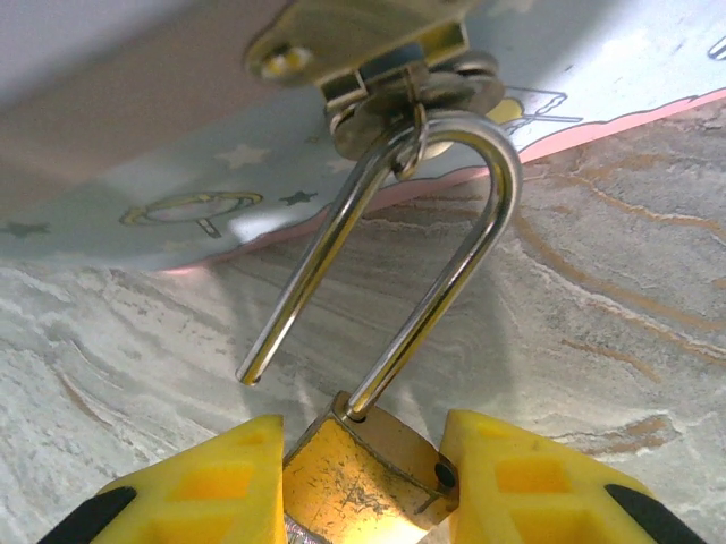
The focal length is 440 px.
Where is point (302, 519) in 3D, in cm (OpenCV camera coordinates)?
(-1.1, 4.3, 7.7)

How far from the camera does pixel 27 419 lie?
0.440ft

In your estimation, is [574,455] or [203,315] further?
[203,315]

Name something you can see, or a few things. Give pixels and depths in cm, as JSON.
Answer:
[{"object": "tiny brass padlock", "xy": [353, 486], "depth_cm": 7.7}]

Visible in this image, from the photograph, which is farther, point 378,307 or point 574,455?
point 378,307

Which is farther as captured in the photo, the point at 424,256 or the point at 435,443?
the point at 424,256

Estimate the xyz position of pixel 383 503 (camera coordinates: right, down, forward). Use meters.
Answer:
(0.003, 0.040, 0.076)

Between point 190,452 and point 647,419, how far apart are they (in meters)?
0.084

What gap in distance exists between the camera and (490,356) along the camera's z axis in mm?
94

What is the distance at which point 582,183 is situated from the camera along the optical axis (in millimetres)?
90

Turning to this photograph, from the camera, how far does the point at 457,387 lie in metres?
0.095

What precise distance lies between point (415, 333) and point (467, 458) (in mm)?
22

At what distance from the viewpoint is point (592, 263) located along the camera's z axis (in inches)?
3.49

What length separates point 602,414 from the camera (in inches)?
3.41

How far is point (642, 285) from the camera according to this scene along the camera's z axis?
86 mm

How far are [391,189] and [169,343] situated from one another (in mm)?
74

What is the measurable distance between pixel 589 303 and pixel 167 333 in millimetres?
104

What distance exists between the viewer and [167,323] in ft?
0.394
